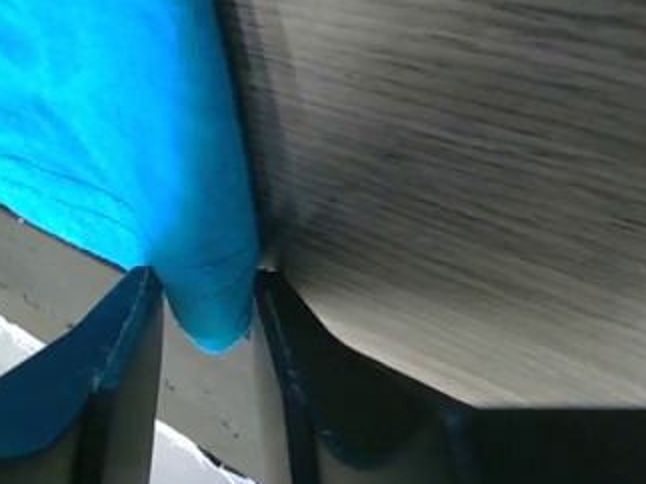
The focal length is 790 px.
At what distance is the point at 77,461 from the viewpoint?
6.0 centimetres

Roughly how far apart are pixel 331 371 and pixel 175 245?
4.5cm

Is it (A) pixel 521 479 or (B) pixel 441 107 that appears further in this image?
(B) pixel 441 107

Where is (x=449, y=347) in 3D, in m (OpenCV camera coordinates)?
(0.020, 0.017, 0.134)

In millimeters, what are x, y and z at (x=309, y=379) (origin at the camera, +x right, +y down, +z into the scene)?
(-2, 15, 89)

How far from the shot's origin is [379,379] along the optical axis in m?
0.09

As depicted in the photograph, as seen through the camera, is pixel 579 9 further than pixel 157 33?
No

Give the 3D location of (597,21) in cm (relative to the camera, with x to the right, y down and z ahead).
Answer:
(2.4, -1.9, 7.0)

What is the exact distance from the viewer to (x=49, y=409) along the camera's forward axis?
7.5 centimetres

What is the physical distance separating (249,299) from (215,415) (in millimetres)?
114

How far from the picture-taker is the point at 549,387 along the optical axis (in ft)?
0.41

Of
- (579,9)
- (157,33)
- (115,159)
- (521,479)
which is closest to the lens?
(521,479)

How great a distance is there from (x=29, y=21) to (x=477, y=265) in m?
0.07

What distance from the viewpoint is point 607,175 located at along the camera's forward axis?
0.276 ft

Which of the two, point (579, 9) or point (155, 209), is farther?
point (155, 209)

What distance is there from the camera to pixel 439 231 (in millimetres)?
109

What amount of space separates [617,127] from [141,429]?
0.07 meters

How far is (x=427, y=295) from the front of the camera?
12.4cm

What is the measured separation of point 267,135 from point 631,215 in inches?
2.00

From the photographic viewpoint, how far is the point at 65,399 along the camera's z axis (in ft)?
0.26

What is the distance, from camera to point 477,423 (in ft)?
0.12

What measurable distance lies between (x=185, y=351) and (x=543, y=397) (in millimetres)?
113

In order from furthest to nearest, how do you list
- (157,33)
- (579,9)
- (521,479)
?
(157,33), (579,9), (521,479)
